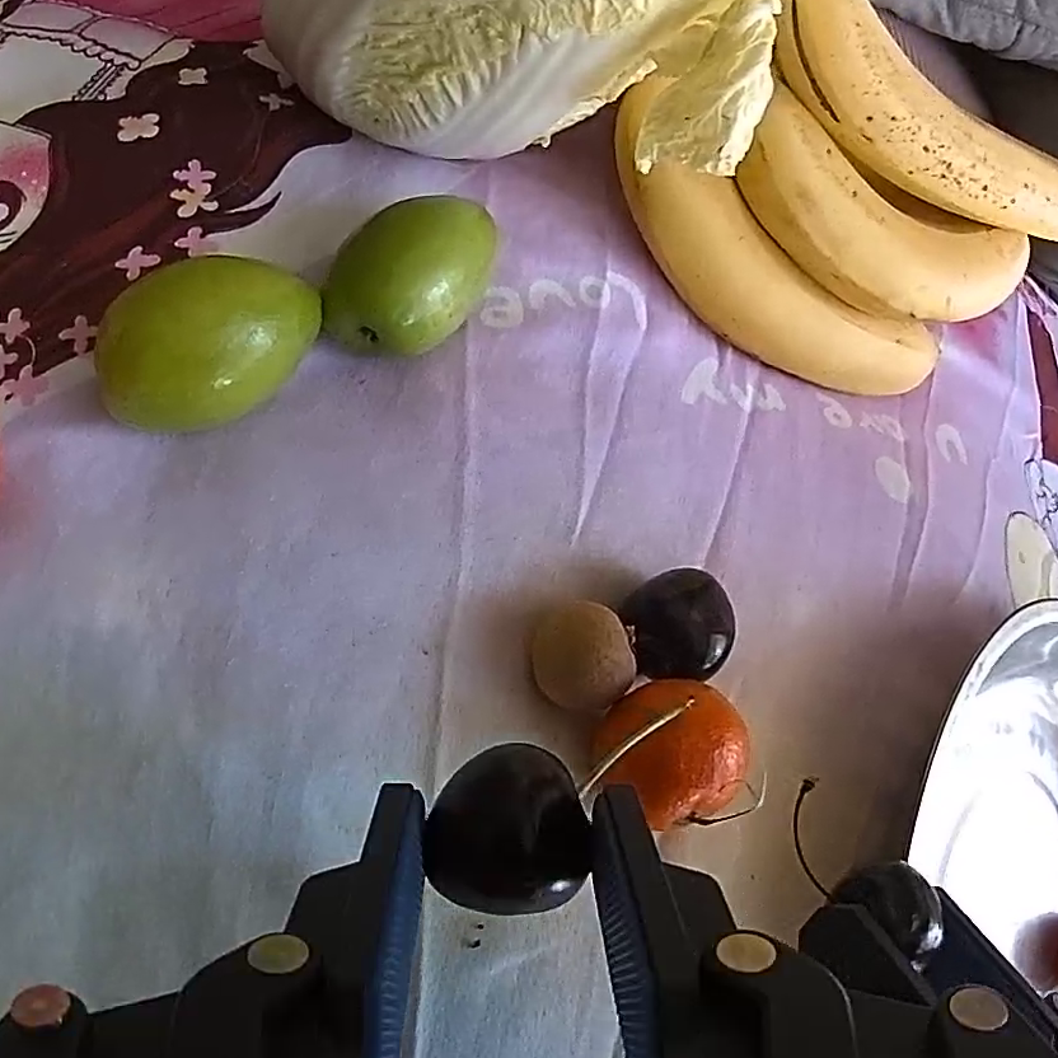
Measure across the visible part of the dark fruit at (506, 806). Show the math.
True size ≈ 2.8 cm
Edge pixels: (506, 744), (506, 913)
Size in pixels = 913 − 744 = 169 px
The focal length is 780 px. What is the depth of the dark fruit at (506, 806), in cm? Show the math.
Distance from the camera = focal length × true size ÷ size in pixels = 780 × 2.8 ÷ 169 = 12.9 cm
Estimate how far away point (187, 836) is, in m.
0.151
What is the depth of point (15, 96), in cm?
16.4
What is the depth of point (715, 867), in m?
0.196
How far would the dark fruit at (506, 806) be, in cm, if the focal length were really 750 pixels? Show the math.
Distance from the camera = focal length × true size ÷ size in pixels = 750 × 2.8 ÷ 169 = 12.4 cm
